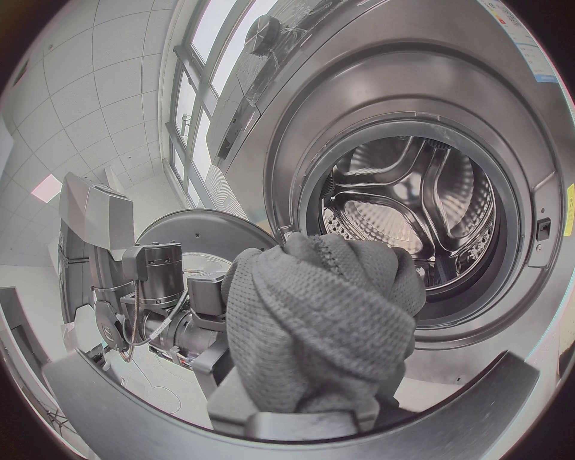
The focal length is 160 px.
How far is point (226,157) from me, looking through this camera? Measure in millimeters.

302 millimeters.

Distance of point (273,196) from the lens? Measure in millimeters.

280 millimeters.

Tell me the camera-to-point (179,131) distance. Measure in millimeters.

1978 millimeters.

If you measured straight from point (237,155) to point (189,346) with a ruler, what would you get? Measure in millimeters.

299 millimeters.

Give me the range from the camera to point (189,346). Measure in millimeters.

97 millimeters.

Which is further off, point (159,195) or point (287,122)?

Point (159,195).

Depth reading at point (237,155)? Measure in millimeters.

274 millimeters.

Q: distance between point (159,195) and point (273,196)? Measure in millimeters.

3855 millimeters.

